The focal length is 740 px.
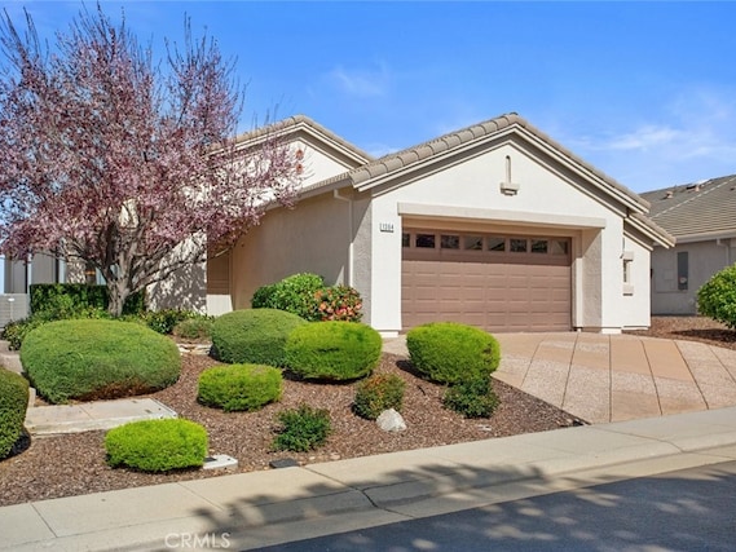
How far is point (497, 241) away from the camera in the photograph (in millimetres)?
17425

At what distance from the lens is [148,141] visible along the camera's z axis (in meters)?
14.0

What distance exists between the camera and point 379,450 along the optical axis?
8742mm

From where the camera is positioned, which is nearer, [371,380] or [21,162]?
[371,380]

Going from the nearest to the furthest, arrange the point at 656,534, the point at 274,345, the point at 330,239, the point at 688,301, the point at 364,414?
1. the point at 656,534
2. the point at 364,414
3. the point at 274,345
4. the point at 330,239
5. the point at 688,301

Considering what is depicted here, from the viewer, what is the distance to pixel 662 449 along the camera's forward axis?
880cm

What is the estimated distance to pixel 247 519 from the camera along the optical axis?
626 centimetres

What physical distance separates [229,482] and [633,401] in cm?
670

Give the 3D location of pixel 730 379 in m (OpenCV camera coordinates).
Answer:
(6.31, 1.80, 12.98)

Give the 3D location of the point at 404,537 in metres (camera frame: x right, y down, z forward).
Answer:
(0.29, 2.07, 5.91)

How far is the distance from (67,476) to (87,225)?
22.9 ft

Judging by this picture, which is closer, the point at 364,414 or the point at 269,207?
the point at 364,414

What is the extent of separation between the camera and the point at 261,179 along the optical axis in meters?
15.4

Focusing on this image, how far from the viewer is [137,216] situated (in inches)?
569

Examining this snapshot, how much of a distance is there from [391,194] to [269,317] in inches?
177

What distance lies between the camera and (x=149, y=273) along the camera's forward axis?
1567 centimetres

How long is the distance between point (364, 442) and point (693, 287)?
65.6ft

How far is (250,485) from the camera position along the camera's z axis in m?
7.22

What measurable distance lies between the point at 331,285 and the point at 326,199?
200 centimetres

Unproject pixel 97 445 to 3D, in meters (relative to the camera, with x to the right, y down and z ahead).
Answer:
(-3.06, 1.92, 8.42)

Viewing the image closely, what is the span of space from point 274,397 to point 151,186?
568 cm

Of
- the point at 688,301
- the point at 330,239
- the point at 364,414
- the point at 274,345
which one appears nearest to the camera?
the point at 364,414

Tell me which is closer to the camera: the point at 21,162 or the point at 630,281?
the point at 21,162
